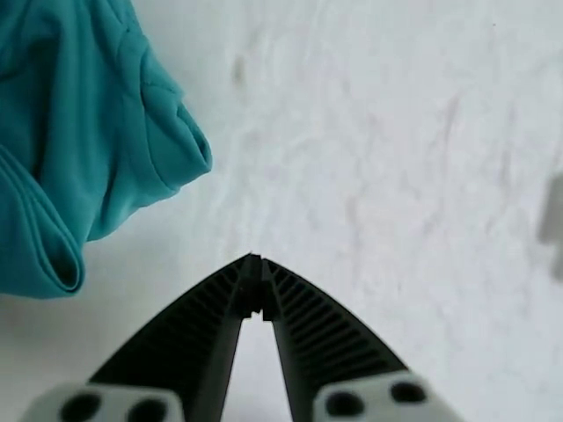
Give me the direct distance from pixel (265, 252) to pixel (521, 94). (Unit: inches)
4.7 inches

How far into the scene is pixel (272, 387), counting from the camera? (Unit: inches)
8.1 inches

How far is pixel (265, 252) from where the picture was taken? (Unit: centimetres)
17.4 centimetres

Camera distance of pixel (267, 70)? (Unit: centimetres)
14.7 centimetres

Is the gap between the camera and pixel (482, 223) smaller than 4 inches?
nope

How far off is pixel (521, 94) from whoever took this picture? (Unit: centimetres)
15.3 centimetres

